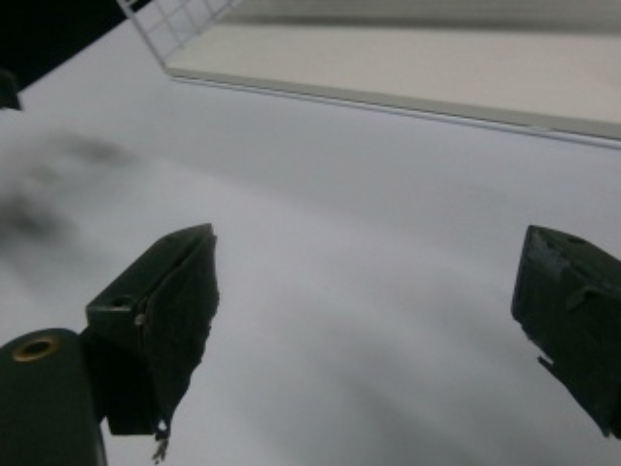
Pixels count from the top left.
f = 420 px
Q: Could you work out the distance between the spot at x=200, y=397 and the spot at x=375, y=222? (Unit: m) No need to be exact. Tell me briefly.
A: I'd say 0.12 m.
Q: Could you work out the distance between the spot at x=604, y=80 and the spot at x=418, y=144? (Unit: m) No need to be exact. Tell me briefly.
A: I'd say 0.10 m.
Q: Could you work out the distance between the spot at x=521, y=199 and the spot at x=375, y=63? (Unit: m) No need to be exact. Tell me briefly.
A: I'd say 0.15 m.
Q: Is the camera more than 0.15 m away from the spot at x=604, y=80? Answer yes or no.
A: Yes.
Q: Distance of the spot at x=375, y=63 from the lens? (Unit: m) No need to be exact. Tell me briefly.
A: Roughly 0.29 m.
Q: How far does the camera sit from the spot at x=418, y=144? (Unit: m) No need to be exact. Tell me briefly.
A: The spot at x=418, y=144 sits about 0.25 m away.
